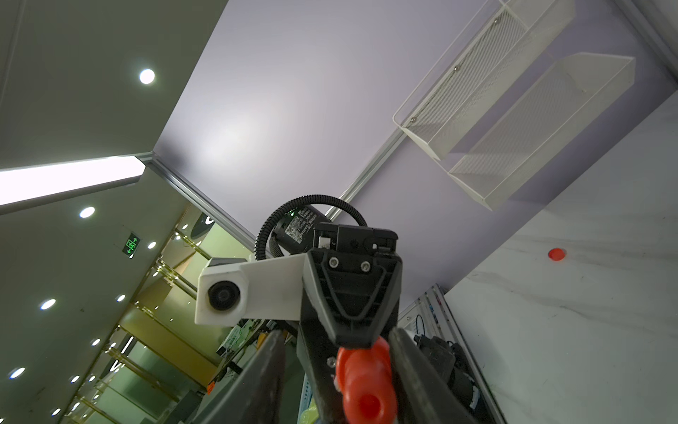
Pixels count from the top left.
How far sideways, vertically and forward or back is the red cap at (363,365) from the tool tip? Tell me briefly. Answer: The move is 1.1 cm to the right, 0.4 cm down and 0.6 cm back.
